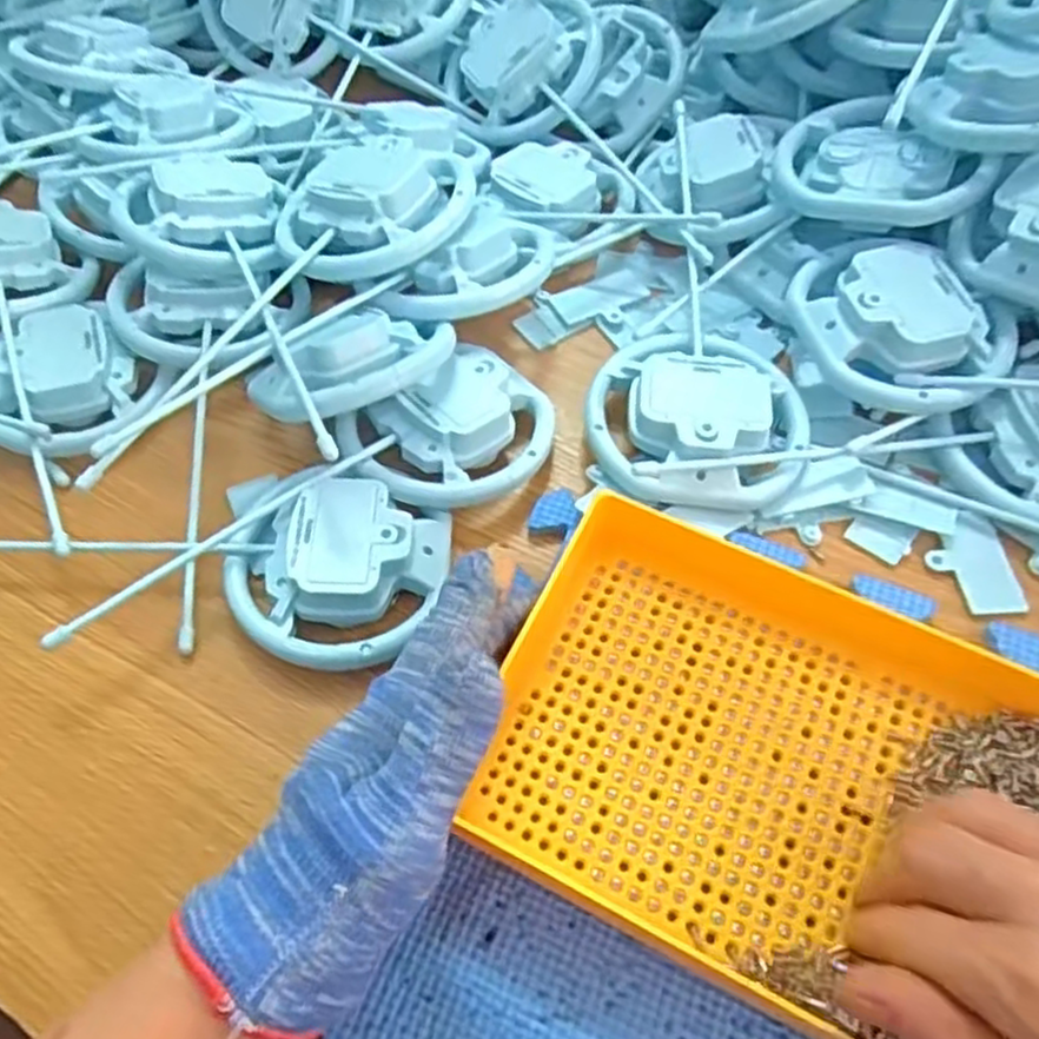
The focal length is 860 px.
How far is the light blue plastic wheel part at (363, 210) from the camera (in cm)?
43.5
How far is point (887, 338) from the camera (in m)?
0.395
